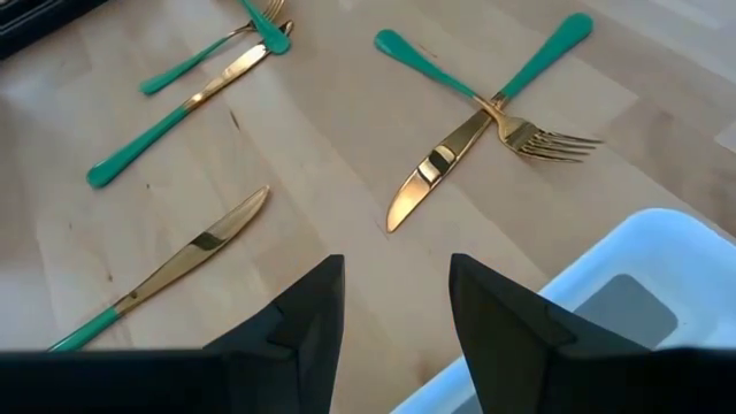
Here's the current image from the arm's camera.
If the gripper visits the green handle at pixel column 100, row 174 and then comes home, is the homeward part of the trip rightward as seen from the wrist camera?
yes
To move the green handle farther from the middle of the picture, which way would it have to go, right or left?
left
